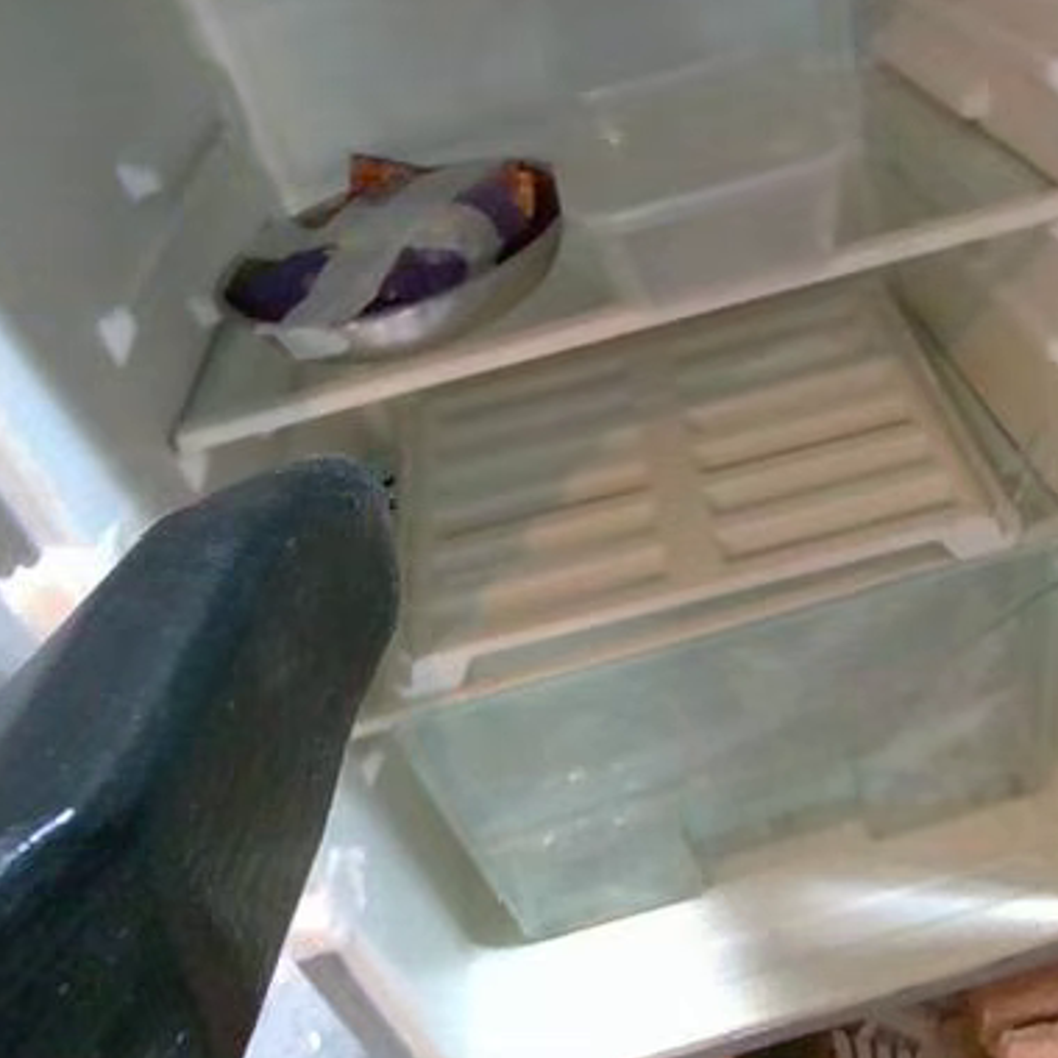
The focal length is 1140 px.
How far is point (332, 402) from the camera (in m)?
0.47
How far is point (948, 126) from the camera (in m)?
0.57
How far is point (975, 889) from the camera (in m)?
0.67
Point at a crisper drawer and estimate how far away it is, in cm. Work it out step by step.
Position in the image: (881, 711)
Edges: (453, 831), (1057, 665)
Apparent size = sqrt((1057 - 453)^2 + (831 - 665)^2) = 626 px
True size: about 35.1 cm
Distance from the camera = focal length * true size / apparent size = 1140 * 35.1 / 626 = 63.9 cm
